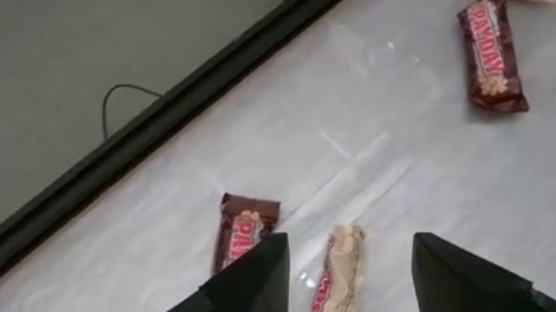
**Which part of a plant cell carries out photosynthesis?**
The chloroplast

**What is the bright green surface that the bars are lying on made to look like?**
The surface is whitish, not green.

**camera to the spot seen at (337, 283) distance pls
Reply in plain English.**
From the lens, the spot seen at (337, 283) is about 27.2 centimeters away.

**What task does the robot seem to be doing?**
Picking up a wrapped candy bar

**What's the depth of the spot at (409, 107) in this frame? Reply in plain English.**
The scene depth at the spot at (409, 107) is 32.8 centimeters.

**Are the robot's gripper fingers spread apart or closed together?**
The gripper fingers are spread apart.

